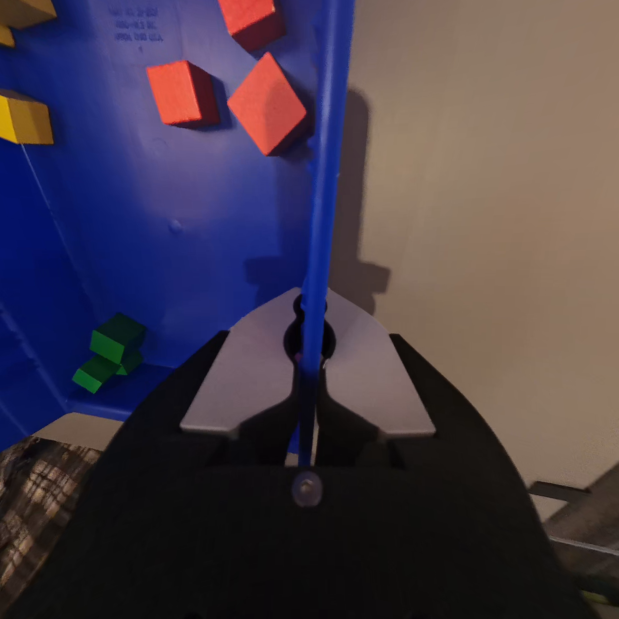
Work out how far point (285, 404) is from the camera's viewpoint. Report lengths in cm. about 6.9 centimetres
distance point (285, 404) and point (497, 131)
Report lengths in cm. about 15.5 centimetres
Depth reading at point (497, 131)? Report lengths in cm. about 12.2 centimetres
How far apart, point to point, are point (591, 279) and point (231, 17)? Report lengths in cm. about 21.7 centimetres
